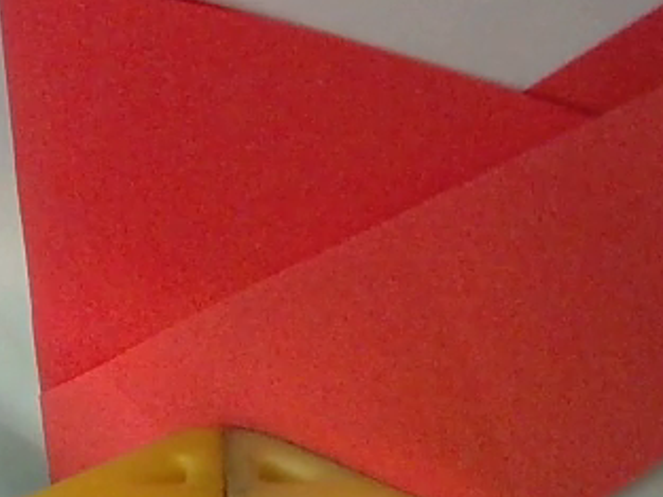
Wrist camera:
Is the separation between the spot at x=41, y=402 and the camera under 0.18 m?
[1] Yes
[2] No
[1]
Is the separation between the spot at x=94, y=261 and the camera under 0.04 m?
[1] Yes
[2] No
[2]
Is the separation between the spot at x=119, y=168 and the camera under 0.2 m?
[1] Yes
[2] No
[1]
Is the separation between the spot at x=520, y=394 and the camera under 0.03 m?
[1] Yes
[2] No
[2]
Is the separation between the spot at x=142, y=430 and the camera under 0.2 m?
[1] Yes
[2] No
[1]
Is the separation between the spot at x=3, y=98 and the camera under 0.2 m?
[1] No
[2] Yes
[2]
